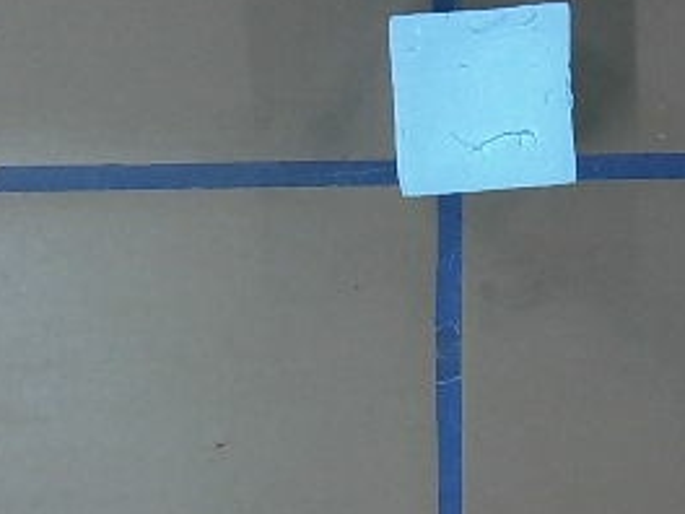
please estimate depth for the spot at (x=411, y=216)
In centimeters, please.
46.4 cm
Estimate depth: the spot at (x=234, y=341). In centimeters, please.
47.3 cm
What depth would a depth sensor at the camera report for the spot at (x=268, y=362)? In centimeters, please.
47.4 cm
Estimate depth: the spot at (x=457, y=403). In centimeters, please.
47.5 cm
What is the distance between the camera and the spot at (x=592, y=356)? In centimeters, please.
47.0 cm
How far back from the lens is the spot at (x=644, y=81)? In centimeters, please.
45.2 cm
